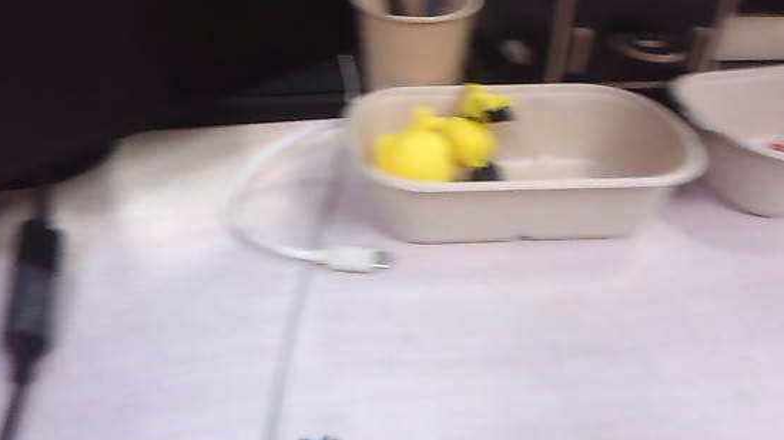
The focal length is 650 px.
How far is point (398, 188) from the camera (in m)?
0.303
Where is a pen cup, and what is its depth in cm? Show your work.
Pixel: (406, 51)
Edge pixels: (361, 37), (470, 29)
Apparent size = √((470 − 361)² + (37 − 29)²) = 109 px
Real size ≈ 6.6 cm
Depth = focal length × real size ÷ apparent size = 650 × 6.6 ÷ 109 = 39.4 cm
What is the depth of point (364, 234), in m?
0.348
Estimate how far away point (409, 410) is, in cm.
25.6
